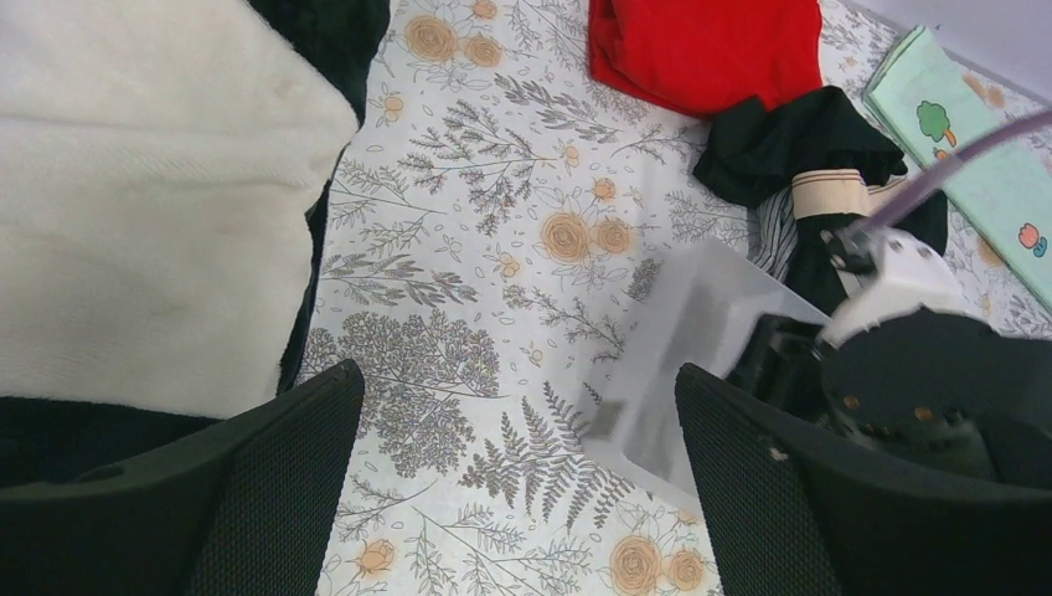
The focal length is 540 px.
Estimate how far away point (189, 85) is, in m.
0.16
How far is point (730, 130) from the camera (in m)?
0.43
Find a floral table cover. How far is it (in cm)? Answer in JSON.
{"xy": [520, 201], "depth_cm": 39.6}
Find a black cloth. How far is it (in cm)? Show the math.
Location: (813, 135)
Opposite edges: (698, 163), (877, 130)
Size in the image = sqrt((877 - 698)^2 + (163 - 130)^2) = 182 px
True size: about 14.9 cm
Depth = focal length * true size / size in the image = 540 * 14.9 / 182 = 44.2 cm
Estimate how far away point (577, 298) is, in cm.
39.4
